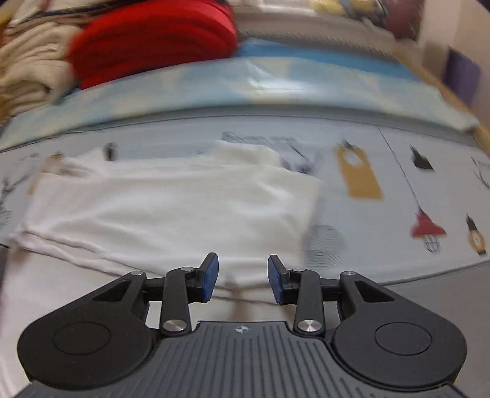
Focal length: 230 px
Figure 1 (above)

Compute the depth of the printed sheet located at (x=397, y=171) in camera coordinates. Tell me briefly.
Estimated at 13.8 inches.

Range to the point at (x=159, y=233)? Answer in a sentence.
The point at (x=159, y=233) sits about 11.1 inches away.

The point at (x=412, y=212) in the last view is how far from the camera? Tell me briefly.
Around 11.6 inches.

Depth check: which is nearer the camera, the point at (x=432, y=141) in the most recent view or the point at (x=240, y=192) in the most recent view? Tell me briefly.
The point at (x=240, y=192) in the most recent view.

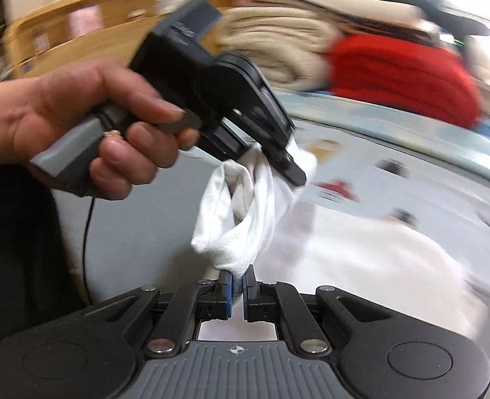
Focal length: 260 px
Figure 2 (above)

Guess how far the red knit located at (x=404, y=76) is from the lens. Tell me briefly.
Close to 26.3 inches.

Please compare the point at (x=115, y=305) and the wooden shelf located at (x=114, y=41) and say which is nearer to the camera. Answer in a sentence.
It's the point at (x=115, y=305).

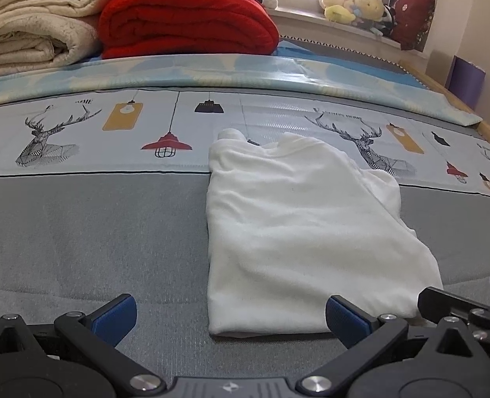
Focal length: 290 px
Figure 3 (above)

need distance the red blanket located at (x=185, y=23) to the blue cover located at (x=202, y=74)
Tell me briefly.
Approximately 11.2 inches.

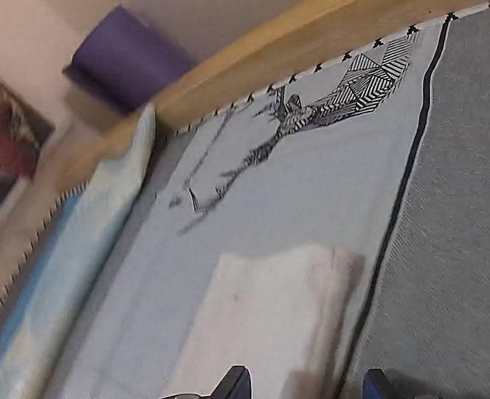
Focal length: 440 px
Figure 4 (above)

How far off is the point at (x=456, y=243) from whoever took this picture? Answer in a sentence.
Its depth is about 6.7 inches.

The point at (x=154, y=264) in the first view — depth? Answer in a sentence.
I'd say 10.0 inches.

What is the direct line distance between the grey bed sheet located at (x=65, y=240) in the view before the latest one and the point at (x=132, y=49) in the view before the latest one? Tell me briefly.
Around 31.1 inches.

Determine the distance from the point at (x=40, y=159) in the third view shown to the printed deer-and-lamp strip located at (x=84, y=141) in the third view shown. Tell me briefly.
approx 3.1 inches

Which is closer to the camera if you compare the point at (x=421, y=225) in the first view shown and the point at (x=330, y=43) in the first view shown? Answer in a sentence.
That would be the point at (x=421, y=225) in the first view shown.

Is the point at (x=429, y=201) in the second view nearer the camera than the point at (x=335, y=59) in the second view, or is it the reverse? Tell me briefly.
Going with the point at (x=429, y=201) in the second view.

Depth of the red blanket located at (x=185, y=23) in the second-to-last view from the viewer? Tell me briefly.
Depth: 31.3 inches.

